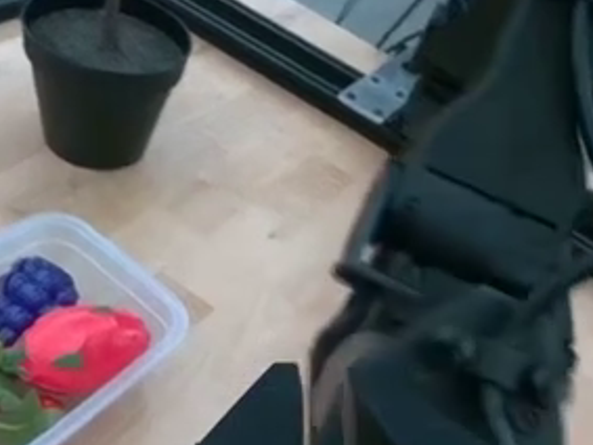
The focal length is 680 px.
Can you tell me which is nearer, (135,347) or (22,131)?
(135,347)

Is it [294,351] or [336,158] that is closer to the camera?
[294,351]

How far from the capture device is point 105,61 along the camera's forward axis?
483 millimetres

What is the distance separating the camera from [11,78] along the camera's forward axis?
580 mm

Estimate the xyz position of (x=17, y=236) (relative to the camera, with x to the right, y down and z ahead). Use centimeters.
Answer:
(-16.2, 0.8, 38.7)

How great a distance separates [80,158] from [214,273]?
141 mm

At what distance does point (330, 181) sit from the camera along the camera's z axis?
0.613 meters

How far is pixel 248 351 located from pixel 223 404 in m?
0.046

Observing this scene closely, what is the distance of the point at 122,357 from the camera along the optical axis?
13.66 inches

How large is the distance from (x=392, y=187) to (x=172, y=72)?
0.934ft

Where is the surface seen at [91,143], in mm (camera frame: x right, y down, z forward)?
(-154, -58, 507)

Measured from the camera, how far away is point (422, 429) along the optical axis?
8.0cm

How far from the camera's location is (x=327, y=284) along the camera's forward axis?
20.23 inches

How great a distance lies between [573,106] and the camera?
253mm

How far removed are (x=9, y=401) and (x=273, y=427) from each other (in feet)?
0.950

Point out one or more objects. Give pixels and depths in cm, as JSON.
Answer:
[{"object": "round dark pot", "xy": [105, 74], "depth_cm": 46.1}]

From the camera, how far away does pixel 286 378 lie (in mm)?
99

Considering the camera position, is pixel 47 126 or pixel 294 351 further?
pixel 47 126
